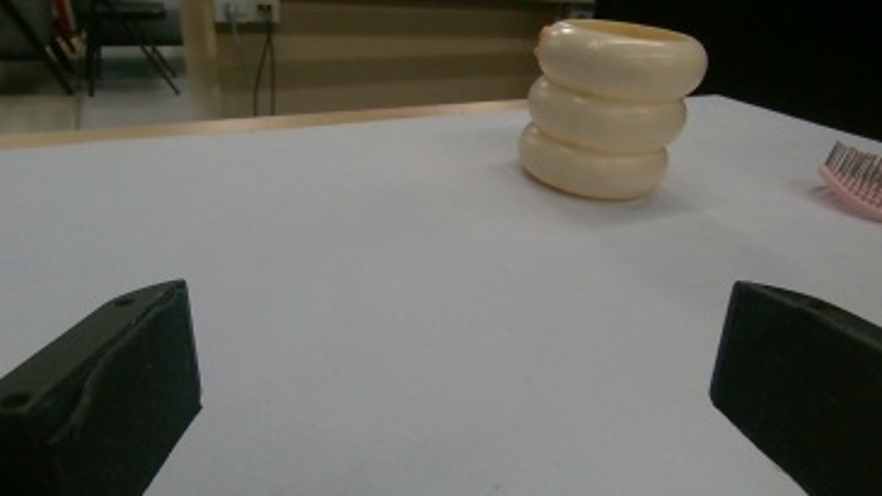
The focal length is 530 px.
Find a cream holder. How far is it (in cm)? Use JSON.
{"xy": [622, 68], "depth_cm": 30.2}
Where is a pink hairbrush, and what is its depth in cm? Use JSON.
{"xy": [866, 177], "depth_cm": 38.1}
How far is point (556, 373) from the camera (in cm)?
20.9
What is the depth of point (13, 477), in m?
0.056
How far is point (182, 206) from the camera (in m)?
0.304
